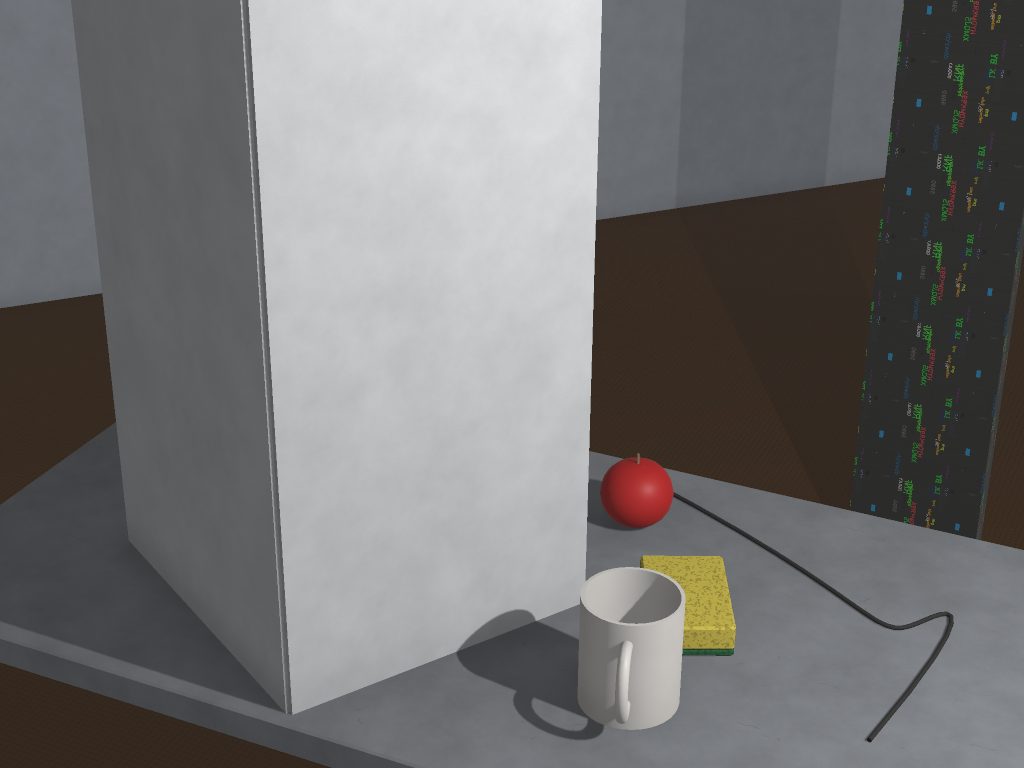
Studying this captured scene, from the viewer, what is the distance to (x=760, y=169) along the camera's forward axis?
15.629 ft

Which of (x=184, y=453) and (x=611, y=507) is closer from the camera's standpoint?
(x=184, y=453)

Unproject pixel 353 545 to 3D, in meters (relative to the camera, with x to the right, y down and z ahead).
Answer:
(-0.125, 0.127, 1.422)

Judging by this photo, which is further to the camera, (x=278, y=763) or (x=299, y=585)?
(x=278, y=763)

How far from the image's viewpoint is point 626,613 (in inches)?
58.50

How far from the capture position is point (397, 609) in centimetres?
147.6

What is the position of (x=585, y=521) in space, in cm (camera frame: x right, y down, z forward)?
(6.4, 11.9, 156.2)

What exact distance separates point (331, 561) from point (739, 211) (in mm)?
3415

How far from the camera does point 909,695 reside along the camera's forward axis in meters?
1.483

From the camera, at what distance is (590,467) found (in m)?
1.815

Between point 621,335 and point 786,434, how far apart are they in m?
0.550

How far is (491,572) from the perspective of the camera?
152.1 cm

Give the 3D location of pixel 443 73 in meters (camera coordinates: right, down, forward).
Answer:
(-0.049, -0.223, 1.298)

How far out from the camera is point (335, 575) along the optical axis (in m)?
1.424

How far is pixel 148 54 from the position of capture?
134.7 centimetres

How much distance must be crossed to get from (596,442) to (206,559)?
2114 millimetres

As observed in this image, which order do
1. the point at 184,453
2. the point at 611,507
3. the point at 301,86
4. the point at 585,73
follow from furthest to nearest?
1. the point at 611,507
2. the point at 184,453
3. the point at 585,73
4. the point at 301,86

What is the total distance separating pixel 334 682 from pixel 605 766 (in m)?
0.233

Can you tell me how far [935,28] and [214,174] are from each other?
1.759 m

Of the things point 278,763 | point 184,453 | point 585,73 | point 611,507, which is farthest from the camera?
point 278,763

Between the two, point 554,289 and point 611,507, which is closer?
point 554,289

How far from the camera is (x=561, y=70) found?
1358 millimetres

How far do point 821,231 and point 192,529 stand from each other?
3.266m
